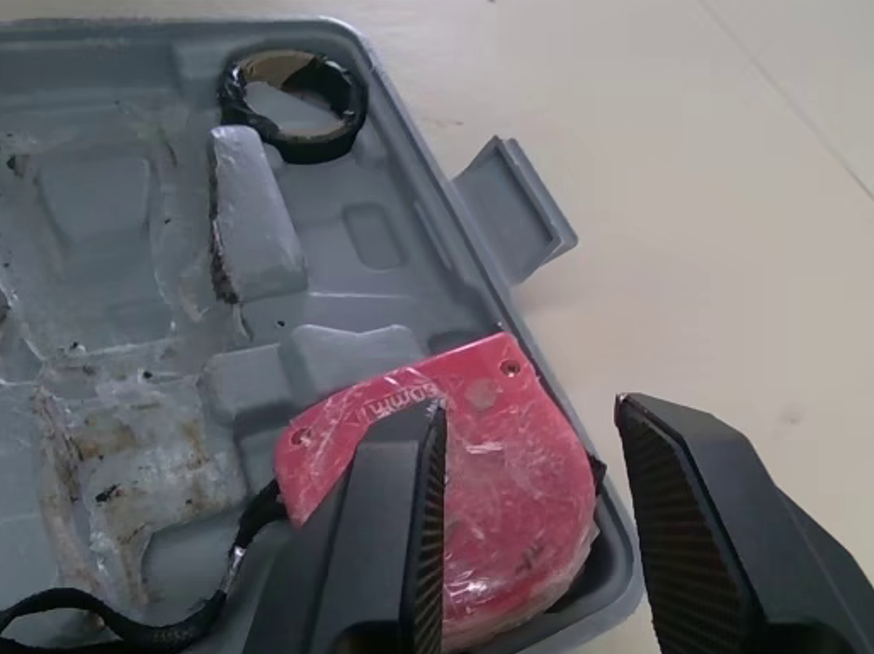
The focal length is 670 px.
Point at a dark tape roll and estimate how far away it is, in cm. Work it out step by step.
Location: (291, 70)
Edges: (227, 70), (356, 134)
Apparent span = sqrt((356 - 227)**2 + (134 - 70)**2) = 144 px
Real span ~ 4.2 cm
Depth = focal length * real span / apparent span = 670 * 4.2 / 144 = 19.5 cm
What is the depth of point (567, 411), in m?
0.158
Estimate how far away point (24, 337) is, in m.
0.150
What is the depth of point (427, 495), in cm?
7.2
